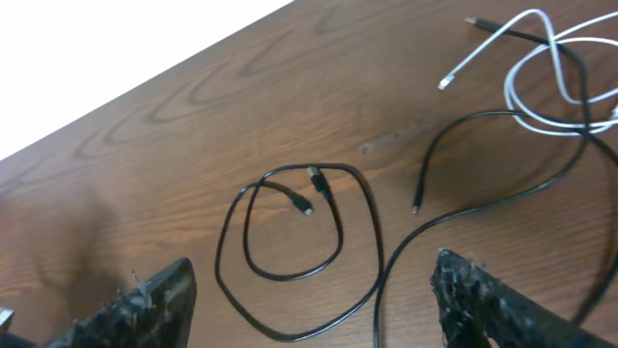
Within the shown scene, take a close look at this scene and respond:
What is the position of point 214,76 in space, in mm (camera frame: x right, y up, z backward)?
(-152, 160, -522)

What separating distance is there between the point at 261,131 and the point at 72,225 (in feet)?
1.26

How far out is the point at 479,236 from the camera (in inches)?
10.87

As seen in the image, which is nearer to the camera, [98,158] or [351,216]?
[351,216]

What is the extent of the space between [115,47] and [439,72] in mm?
520

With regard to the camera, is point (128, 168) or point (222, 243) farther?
point (128, 168)

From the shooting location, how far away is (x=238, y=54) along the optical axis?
51.8 centimetres

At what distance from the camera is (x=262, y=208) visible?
1.263 feet

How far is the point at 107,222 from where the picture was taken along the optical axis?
0.50 meters

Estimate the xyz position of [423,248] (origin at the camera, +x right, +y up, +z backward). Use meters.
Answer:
(0.109, -0.071, -0.291)

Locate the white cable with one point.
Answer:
(446, 82)

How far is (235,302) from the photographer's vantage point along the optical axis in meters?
0.35

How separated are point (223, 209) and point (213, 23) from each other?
0.32 meters

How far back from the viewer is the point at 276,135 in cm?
41.8

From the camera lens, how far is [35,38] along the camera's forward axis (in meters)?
0.50

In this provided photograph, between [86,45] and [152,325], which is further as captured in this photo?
[86,45]

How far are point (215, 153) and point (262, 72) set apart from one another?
143 millimetres

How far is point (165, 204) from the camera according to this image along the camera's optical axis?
0.46m
